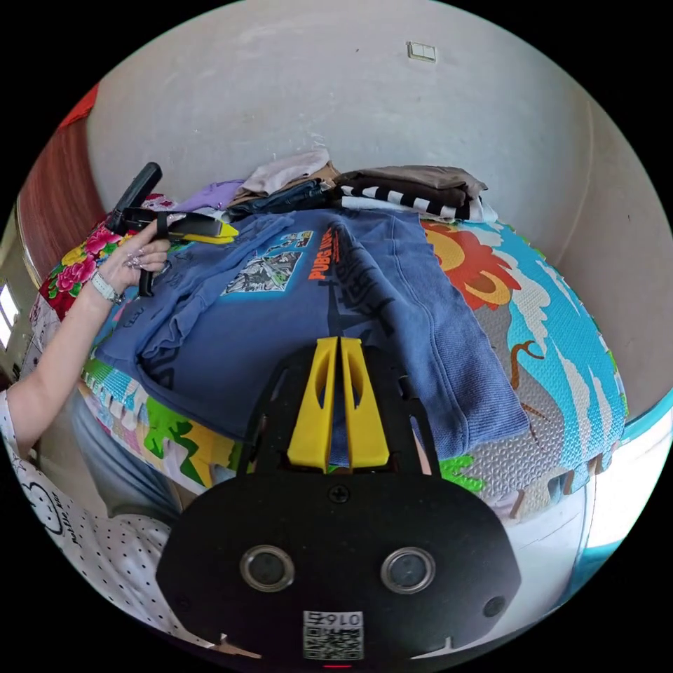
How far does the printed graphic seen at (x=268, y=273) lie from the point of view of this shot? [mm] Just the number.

276

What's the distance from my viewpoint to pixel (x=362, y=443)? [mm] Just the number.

64

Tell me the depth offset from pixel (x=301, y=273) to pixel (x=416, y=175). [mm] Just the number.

98

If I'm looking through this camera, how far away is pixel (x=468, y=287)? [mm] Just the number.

218

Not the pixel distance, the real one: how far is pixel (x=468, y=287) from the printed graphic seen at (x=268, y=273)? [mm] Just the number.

282

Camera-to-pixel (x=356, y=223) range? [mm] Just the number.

353

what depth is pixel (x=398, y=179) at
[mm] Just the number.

360

